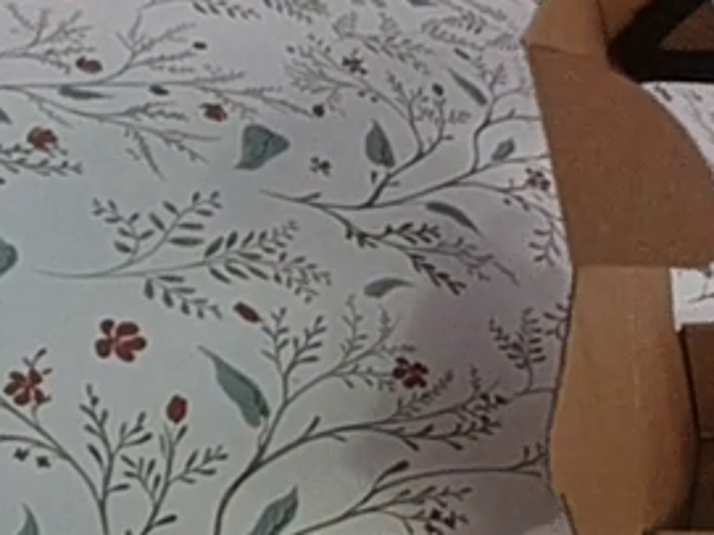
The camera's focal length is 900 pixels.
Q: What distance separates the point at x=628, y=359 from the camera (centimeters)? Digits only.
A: 25.7
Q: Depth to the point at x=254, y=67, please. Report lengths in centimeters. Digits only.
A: 40.1
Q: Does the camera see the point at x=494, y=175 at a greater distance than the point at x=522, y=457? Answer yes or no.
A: Yes
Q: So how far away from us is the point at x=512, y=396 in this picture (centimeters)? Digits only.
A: 33.3
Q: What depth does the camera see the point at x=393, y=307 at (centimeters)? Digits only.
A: 33.7
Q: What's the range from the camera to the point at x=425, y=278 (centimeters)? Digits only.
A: 35.5
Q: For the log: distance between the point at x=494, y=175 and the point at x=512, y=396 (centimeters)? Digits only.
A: 13.0
